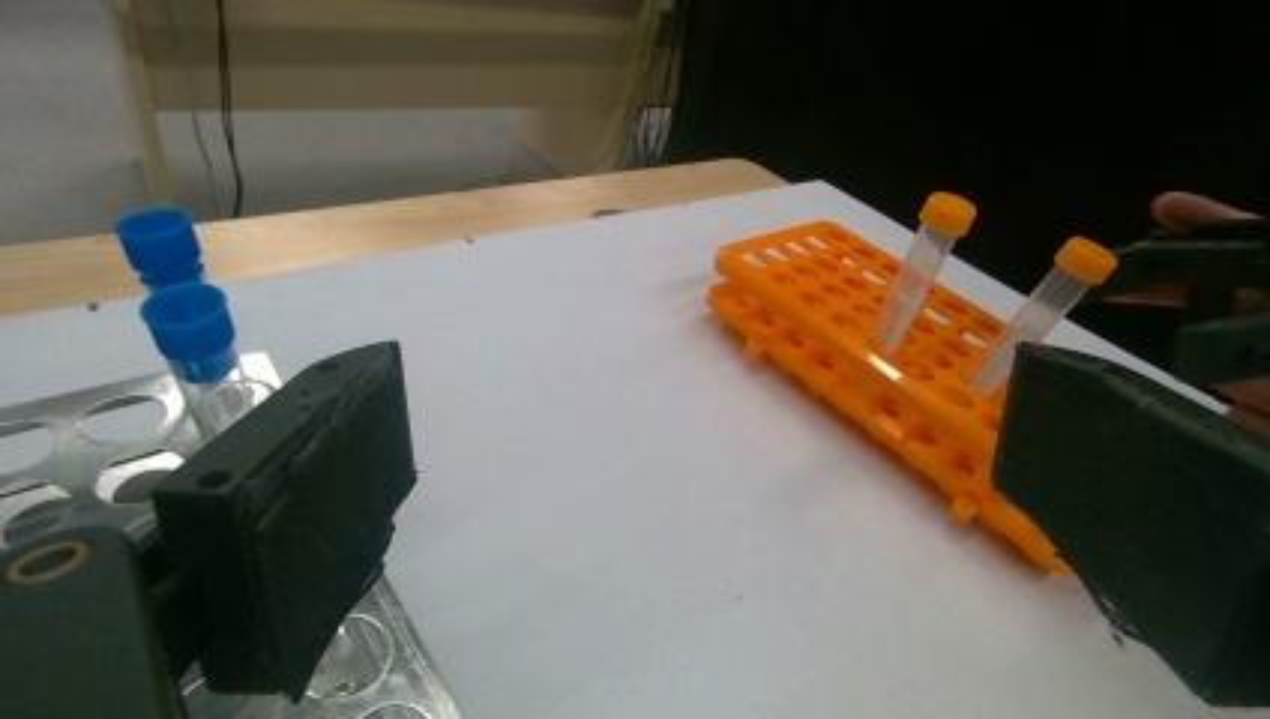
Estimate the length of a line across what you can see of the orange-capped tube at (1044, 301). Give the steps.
True size ≈ 8.0 cm
Edges: (970, 375), (1100, 246)
Apparent size = √((1100 - 970)² + (375 - 246)²) = 183 px
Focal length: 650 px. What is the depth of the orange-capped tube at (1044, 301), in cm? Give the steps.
Depth = focal length × true size / apparent size = 650 × 8.0 / 183 = 28.4 cm
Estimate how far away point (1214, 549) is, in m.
0.065
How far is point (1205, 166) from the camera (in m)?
0.877
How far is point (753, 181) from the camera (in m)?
0.680
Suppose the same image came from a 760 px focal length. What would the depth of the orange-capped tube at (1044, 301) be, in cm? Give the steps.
Depth = focal length × true size / apparent size = 760 × 8.0 / 183 = 33.2 cm
